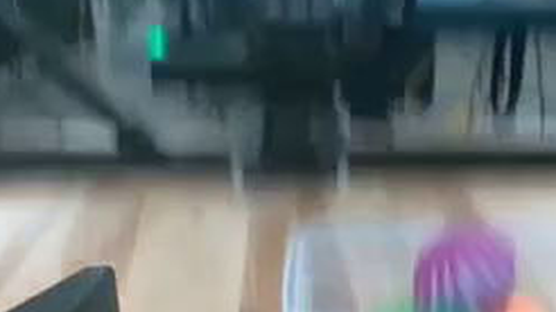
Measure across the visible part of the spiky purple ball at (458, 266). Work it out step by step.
Actual span ≈ 5.1 cm
Endpoints: (415, 264), (517, 270)
Apparent span = √((517 - 415)² + (270 - 264)²) = 102 px
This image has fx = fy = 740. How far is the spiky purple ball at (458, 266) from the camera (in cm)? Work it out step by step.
Distance from the camera = focal length · actual span / apparent span = 740 · 5.1 / 102 = 37.0 cm
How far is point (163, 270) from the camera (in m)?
0.560
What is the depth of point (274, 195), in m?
0.717
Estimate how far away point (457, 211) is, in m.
0.677
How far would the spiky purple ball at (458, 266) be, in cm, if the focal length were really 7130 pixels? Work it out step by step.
Distance from the camera = focal length · actual span / apparent span = 7130 · 5.1 / 102 = 356.5 cm
